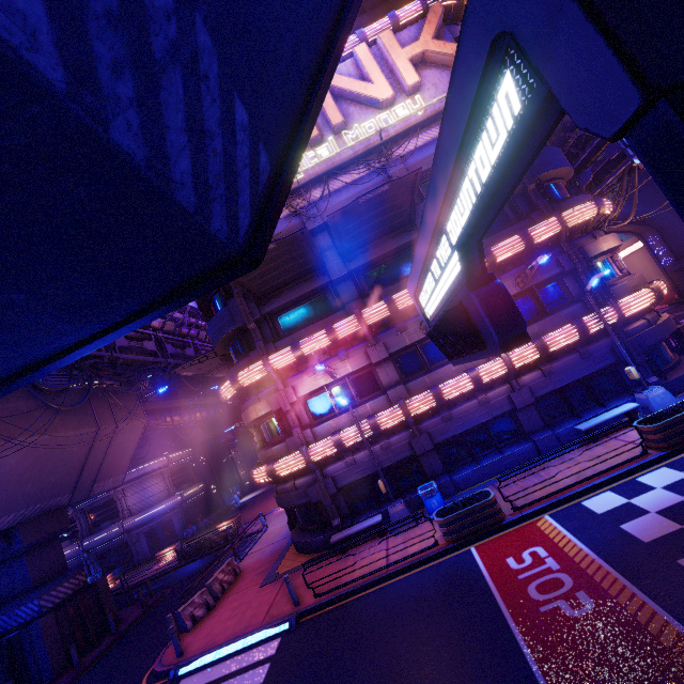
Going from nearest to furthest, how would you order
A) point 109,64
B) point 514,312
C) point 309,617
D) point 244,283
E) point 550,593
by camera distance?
point 109,64
point 514,312
point 550,593
point 309,617
point 244,283

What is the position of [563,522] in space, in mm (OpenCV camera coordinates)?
(6712, 5451, 10352)

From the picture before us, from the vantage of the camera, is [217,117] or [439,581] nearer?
[217,117]

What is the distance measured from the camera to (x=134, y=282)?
2.44 meters

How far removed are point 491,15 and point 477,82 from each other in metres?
0.31

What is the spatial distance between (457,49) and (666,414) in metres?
14.8

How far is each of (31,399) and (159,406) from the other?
40.7 ft

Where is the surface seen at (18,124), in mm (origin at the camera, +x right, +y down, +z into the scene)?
(-1172, -789, 1240)

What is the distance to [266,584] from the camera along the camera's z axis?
50.6 feet

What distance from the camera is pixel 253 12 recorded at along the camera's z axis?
6.37 feet

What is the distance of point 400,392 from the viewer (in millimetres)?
16266

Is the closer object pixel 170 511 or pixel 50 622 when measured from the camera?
pixel 50 622

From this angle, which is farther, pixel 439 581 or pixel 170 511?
pixel 170 511

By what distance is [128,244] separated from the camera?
2057 mm

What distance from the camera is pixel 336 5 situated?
9.20 feet

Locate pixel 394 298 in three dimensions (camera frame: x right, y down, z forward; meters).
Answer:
(2.49, -2.04, 16.12)

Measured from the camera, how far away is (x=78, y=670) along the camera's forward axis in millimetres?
15789

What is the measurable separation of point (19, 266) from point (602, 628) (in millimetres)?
10219

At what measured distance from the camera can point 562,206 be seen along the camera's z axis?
16.5m

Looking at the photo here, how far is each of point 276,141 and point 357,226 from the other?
13.3 m

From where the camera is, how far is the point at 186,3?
5.02 ft

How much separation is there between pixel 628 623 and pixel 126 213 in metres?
10.1

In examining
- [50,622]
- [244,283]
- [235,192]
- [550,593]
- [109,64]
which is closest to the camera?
[109,64]
